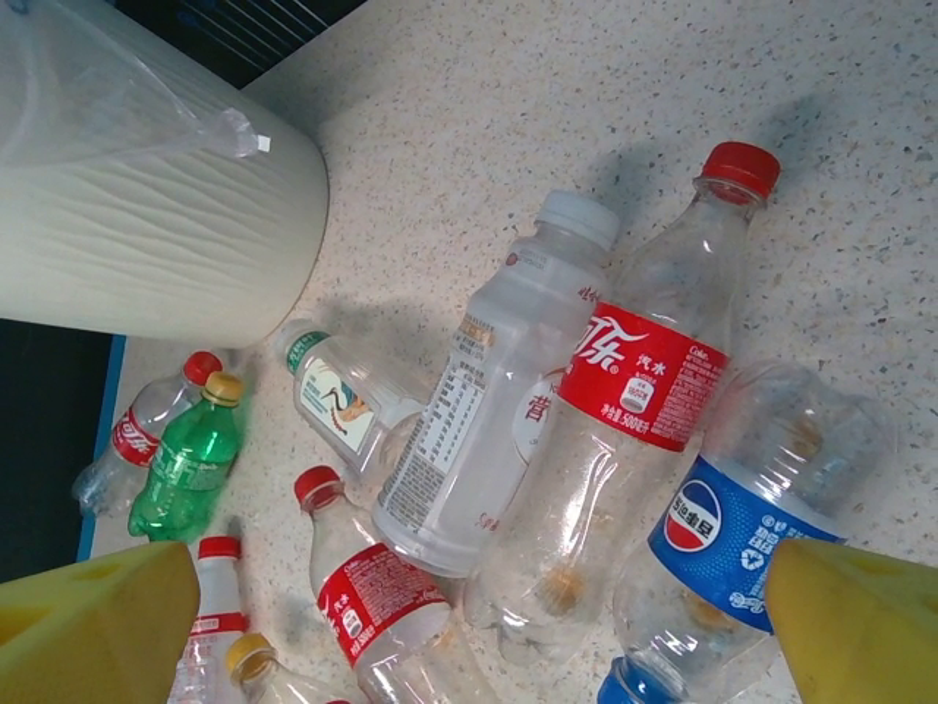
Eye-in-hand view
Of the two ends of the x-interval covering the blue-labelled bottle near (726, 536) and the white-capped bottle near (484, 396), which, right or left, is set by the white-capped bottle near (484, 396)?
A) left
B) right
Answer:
A
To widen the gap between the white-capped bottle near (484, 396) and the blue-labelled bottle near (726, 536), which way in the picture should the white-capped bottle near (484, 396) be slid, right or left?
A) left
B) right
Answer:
A
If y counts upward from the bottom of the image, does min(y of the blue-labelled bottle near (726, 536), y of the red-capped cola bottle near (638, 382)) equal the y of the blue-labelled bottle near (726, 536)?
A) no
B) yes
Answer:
B
